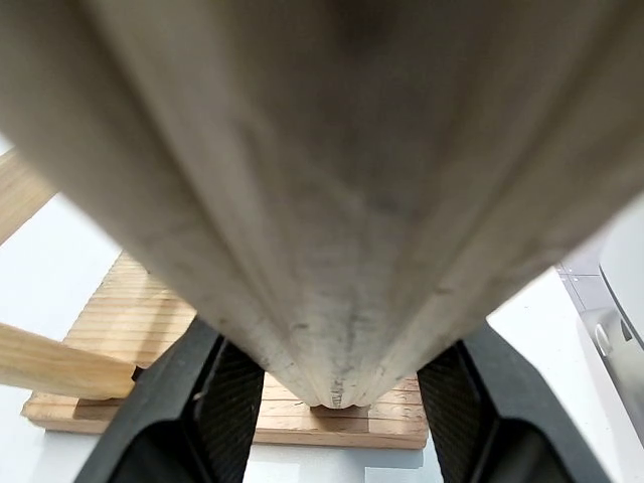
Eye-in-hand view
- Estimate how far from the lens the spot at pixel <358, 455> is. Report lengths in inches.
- 6.6 inches.
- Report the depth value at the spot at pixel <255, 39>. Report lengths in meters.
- 0.031 meters.
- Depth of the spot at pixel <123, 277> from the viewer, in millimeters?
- 229 millimeters.
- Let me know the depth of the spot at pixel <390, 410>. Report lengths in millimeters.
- 147 millimeters.
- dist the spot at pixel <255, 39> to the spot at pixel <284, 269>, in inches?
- 1.1 inches.
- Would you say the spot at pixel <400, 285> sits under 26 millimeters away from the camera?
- No.
